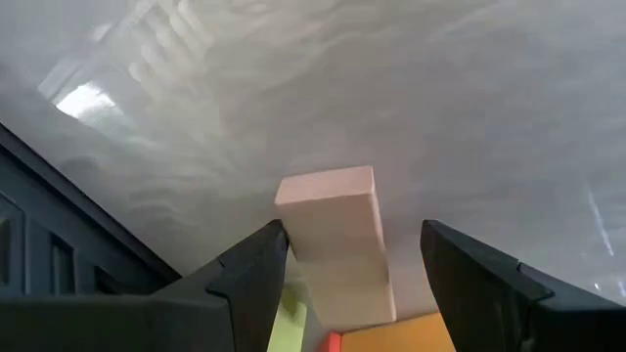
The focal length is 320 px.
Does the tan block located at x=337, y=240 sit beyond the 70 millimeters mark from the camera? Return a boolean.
True
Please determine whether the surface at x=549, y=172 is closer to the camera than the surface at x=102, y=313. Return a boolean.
False
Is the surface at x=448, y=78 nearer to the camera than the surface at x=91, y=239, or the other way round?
From the camera's viewpoint, the closer of the surface at x=91, y=239 and the surface at x=448, y=78 is the surface at x=448, y=78.
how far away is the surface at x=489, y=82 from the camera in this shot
The distance from the camera to the surface at x=489, y=82 is 86 millimeters.
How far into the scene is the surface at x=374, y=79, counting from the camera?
The camera depth at the surface at x=374, y=79 is 89 millimeters.
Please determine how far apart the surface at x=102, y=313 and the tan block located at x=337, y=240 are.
Between the surface at x=102, y=313 and the tan block located at x=337, y=240, the distance is 73 millimeters.
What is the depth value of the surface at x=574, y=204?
Seen from the camera, the surface at x=574, y=204 lies at a depth of 104 millimeters.
